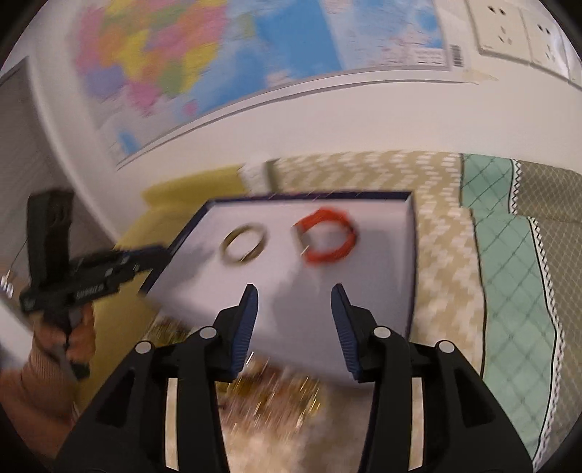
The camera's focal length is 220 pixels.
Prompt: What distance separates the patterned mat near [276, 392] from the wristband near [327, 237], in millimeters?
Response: 165

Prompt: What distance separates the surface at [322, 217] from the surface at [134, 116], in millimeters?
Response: 520

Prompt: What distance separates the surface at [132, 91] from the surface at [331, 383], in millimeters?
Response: 621

